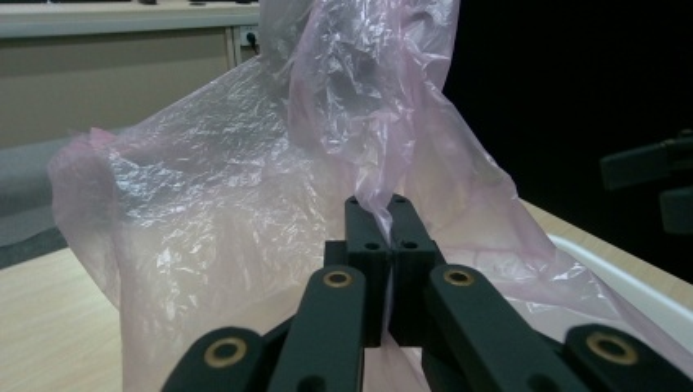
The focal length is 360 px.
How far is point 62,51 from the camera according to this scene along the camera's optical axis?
119.0 centimetres

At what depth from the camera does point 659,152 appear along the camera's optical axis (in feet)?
0.806

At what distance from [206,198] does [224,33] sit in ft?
5.078

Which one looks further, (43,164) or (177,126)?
(43,164)

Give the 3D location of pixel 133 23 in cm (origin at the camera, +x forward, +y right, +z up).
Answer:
(125.0, -75.9, 61.5)

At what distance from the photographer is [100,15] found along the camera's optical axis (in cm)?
118.7

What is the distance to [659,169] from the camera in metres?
0.246

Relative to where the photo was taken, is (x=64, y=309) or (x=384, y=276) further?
(x=64, y=309)

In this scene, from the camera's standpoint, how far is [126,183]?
0.178 m

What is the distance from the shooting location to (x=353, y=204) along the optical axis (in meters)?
0.116

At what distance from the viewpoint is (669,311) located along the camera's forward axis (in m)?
0.352

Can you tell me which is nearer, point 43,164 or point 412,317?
point 412,317

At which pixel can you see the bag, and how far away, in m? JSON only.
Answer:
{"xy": [245, 213], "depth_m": 0.177}

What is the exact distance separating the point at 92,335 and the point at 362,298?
1.173 feet

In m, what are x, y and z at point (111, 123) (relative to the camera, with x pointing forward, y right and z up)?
(1.389, -0.926, 0.289)

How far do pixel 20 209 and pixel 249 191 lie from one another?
1829 millimetres

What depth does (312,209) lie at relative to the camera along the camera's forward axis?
17.4 cm

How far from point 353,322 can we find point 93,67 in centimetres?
158.6
